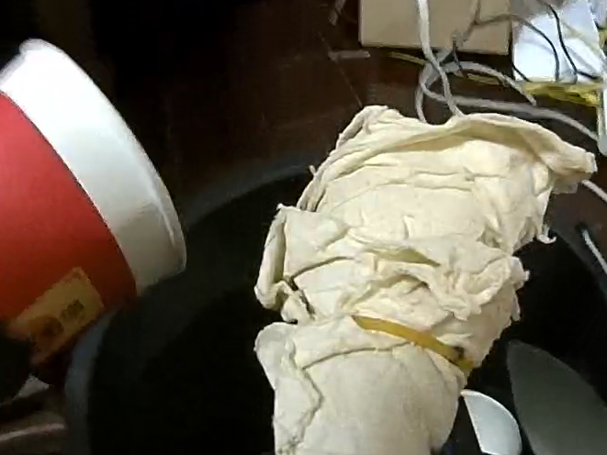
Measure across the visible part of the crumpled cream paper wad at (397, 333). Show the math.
Physical size ≈ 4.9 cm
Edge pixels: (258, 274), (477, 367)
Size in pixels = √((477 − 258)² + (367 − 274)²) = 238 px
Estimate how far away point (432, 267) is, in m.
0.103
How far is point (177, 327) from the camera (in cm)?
27.4
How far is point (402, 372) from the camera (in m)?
0.094
